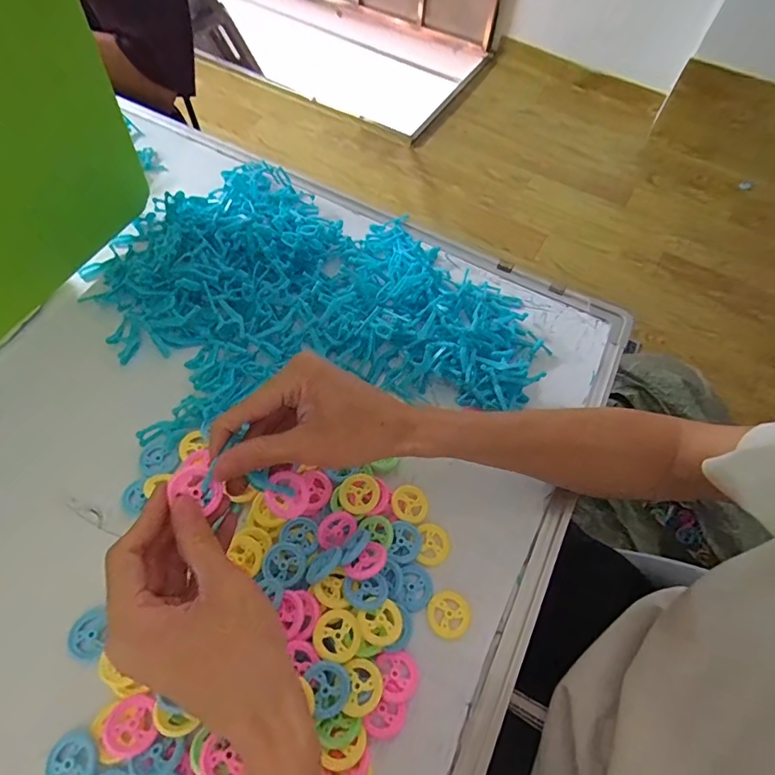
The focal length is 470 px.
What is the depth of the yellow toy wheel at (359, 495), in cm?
35.1
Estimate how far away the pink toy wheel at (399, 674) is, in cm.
30.2
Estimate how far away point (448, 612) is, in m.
0.324
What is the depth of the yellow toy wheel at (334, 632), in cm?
29.7
